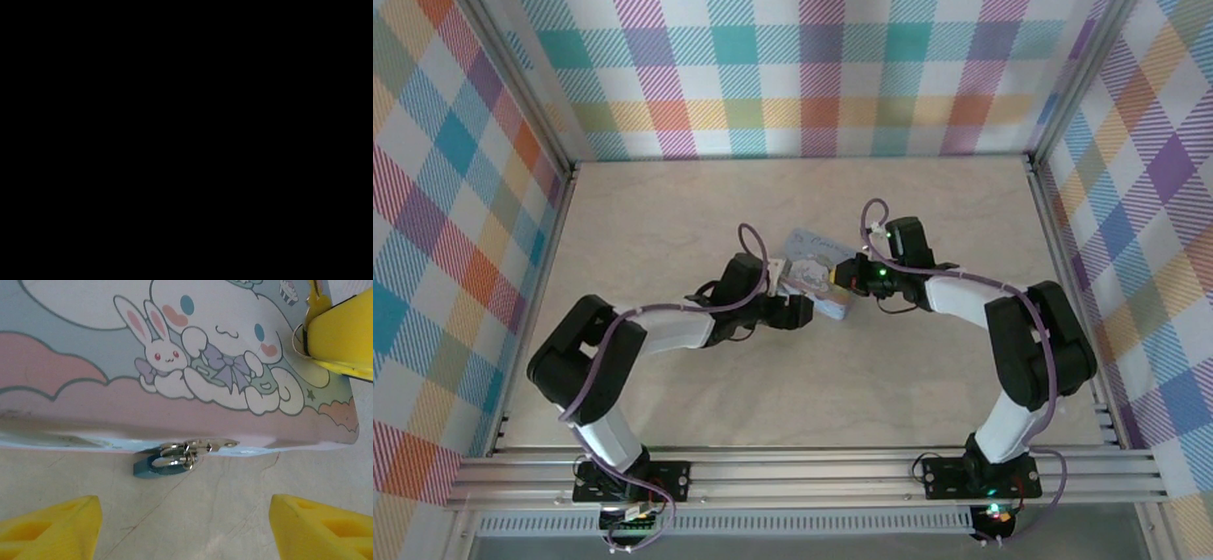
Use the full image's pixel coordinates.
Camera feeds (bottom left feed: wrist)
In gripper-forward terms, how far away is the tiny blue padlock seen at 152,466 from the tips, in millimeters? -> Looks like 18 millimeters.
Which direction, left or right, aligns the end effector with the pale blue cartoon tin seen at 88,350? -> The answer is left.
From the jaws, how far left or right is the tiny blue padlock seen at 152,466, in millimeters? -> Roughly 15 millimeters to the left for the tiny blue padlock seen at 152,466.
